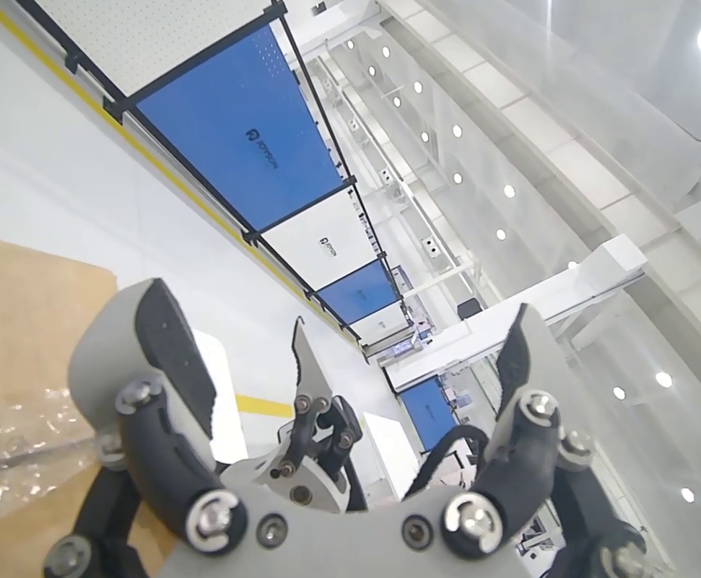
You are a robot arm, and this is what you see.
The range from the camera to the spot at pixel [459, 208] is 23 ft.
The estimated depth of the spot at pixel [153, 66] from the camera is 6 ft.
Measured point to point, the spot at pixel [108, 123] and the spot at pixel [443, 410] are 20 ft apart.
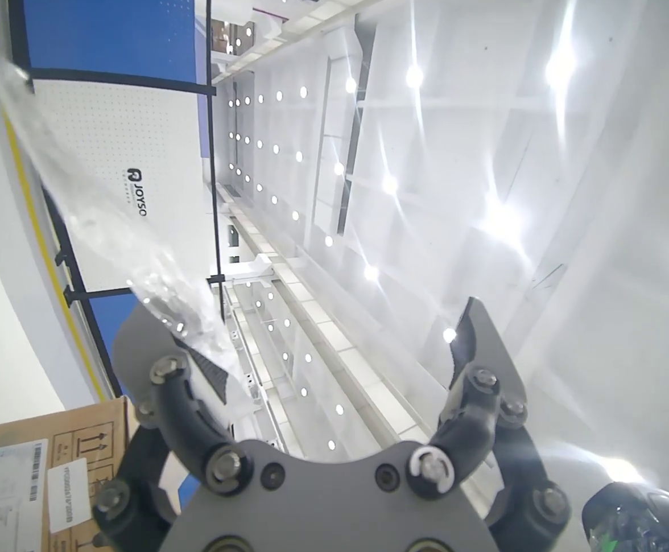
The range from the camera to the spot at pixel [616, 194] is 9 ft.
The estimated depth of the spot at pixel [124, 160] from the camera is 6 ft.
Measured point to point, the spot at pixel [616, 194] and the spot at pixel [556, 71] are 5 ft apart.
